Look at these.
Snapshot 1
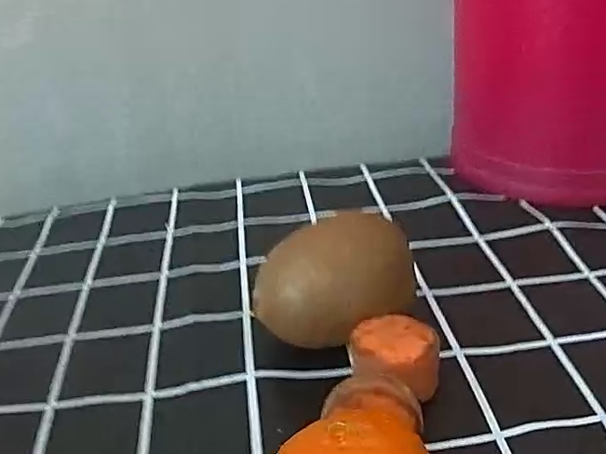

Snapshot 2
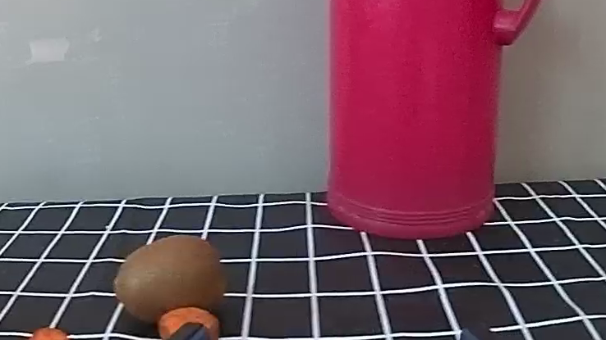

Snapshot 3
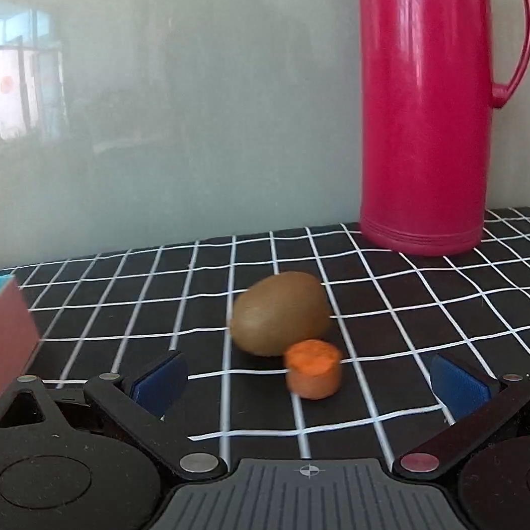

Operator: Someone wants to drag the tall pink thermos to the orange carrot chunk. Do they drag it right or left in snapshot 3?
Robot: Left
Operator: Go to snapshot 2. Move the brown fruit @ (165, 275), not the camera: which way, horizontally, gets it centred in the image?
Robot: Right
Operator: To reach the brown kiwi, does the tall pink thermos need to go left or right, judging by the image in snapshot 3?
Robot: Left
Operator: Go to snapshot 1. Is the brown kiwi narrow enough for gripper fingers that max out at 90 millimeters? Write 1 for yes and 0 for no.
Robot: 1
